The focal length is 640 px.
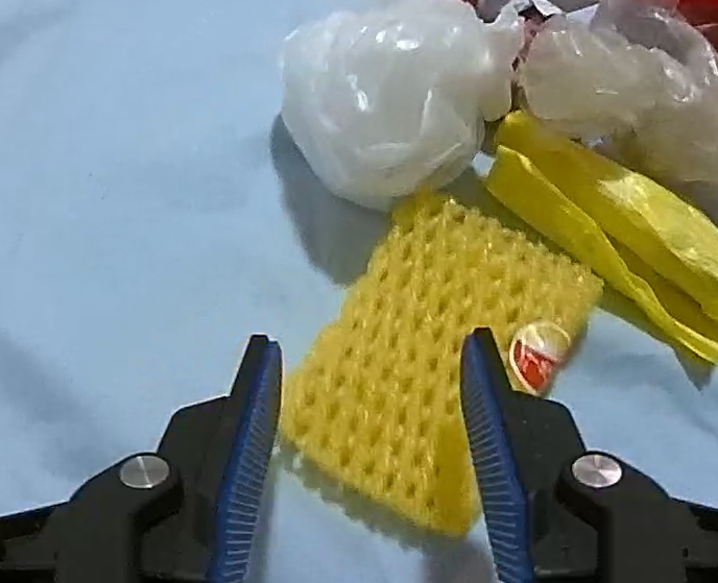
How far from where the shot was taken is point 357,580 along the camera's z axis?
0.451 feet

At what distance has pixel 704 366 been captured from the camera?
0.170 m

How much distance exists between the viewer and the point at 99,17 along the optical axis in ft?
0.725

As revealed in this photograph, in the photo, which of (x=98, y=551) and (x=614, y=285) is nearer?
(x=98, y=551)

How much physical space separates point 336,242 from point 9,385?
3.96 inches

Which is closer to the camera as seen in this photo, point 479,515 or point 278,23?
point 479,515

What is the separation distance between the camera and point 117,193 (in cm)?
18.5

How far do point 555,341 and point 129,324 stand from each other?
0.362 ft

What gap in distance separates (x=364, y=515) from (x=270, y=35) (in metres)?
0.171

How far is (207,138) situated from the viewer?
19.8cm

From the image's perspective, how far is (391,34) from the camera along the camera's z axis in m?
0.153

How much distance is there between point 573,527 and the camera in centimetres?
7.6

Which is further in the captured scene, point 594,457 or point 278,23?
point 278,23

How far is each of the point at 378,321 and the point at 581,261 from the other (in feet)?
0.208

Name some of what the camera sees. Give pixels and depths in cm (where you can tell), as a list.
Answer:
- yellow net (431,355)
- counter (34,167): 18.5 cm
- yellow bag (629,229): 17.1 cm
- small sticker (537,339): 15.4 cm

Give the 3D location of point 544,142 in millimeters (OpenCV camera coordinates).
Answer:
(53, -42, 174)

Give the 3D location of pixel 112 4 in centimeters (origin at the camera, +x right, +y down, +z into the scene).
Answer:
(-10.1, -11.2, 22.5)

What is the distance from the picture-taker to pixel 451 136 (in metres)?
0.161
